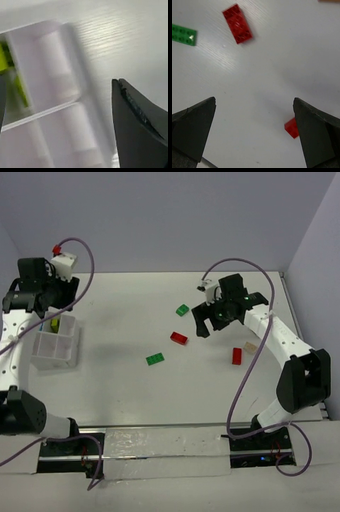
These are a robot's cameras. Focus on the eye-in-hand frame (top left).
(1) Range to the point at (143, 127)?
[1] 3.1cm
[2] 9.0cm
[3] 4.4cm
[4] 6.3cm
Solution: [2] 9.0cm
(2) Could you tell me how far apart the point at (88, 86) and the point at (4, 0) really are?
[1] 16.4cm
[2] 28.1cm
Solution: [1] 16.4cm
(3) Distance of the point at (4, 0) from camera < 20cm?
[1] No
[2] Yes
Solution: [1] No
